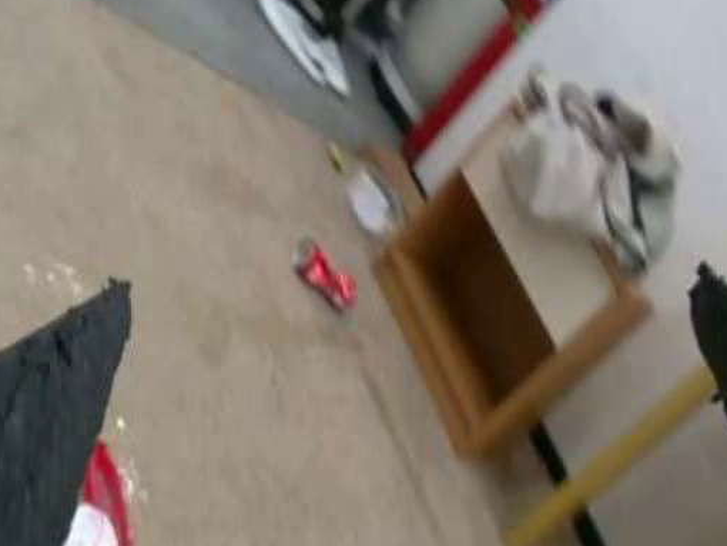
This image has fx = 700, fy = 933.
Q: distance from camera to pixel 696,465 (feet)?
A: About 5.7 ft from the camera.
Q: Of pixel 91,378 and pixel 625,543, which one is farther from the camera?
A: Pixel 625,543 sits farther back.
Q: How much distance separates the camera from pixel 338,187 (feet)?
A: Estimated at 5.7 ft.
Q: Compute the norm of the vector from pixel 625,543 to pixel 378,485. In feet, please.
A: It's about 3.1 ft.
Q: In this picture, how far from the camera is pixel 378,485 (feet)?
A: About 3.8 ft from the camera.
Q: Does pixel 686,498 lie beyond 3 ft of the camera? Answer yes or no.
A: yes
